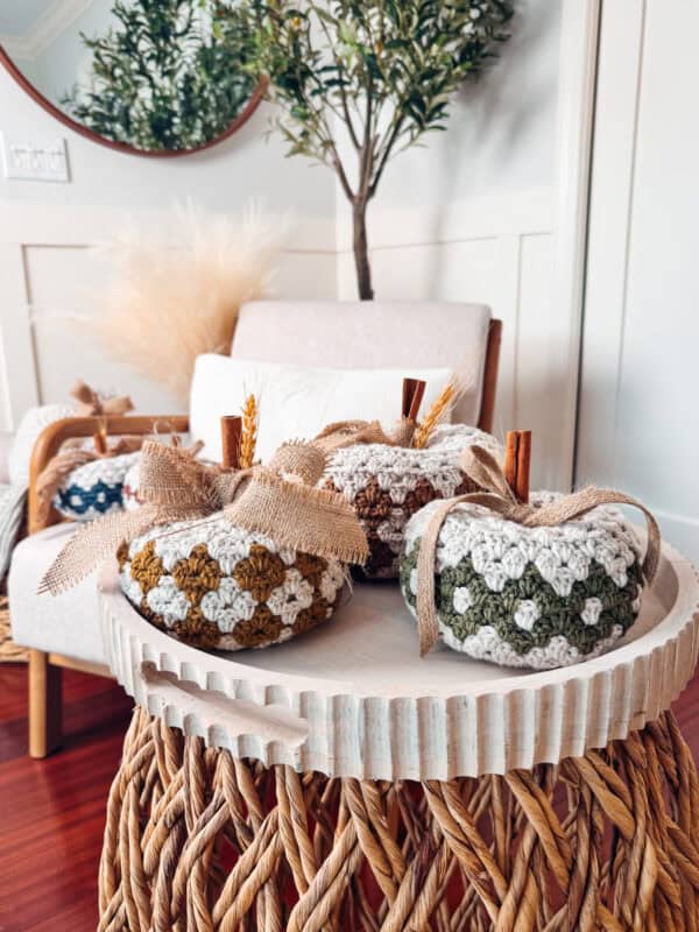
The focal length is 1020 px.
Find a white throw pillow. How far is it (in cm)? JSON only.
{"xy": [295, 399], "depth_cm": 162.0}
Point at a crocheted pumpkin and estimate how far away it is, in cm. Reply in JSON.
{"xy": [528, 584], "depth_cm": 73.7}
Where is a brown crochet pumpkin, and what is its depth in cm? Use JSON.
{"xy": [401, 487], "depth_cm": 86.8}
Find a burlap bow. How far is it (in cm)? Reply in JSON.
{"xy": [228, 496], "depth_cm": 81.7}
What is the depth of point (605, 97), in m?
1.813
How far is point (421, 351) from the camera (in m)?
1.705
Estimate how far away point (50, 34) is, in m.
2.042
